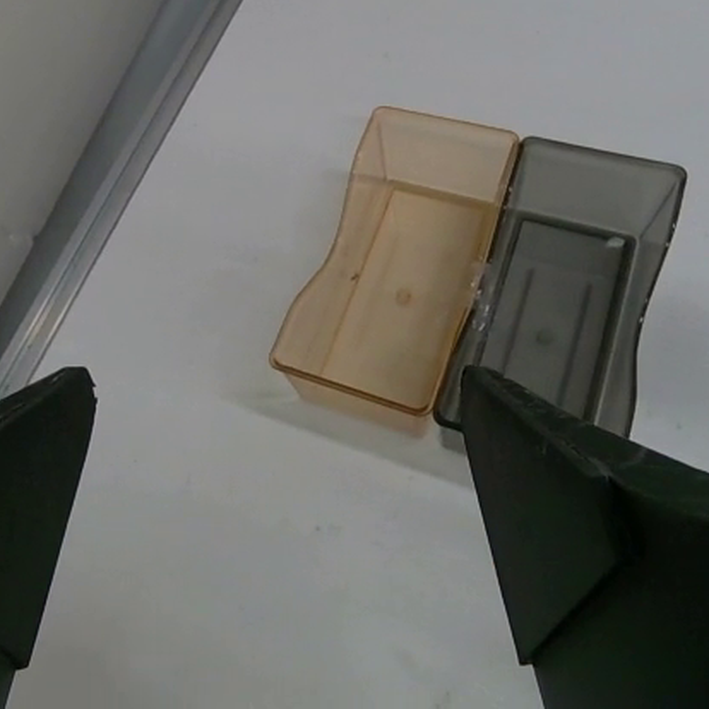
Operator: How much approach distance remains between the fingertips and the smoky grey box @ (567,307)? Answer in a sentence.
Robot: In the pointing direction, the distance still to close between the jaws and the smoky grey box @ (567,307) is 0.151 m.
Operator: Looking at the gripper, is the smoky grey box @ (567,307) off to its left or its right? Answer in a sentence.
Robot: To center on the smoky grey box @ (567,307), the arm must translate right.
